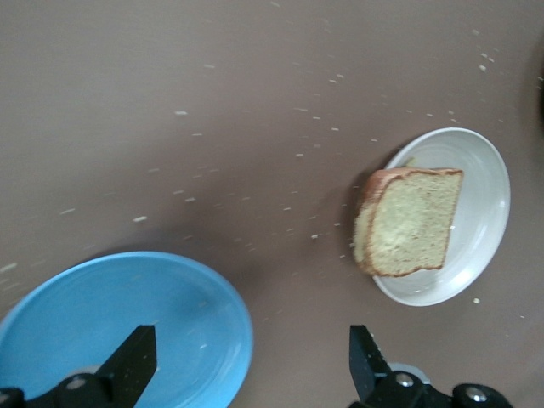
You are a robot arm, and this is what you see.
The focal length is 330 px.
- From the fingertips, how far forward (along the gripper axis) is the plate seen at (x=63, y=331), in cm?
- 9.4 cm
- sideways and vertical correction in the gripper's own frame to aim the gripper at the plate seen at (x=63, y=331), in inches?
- 6.3 in to the left, 1.8 in down
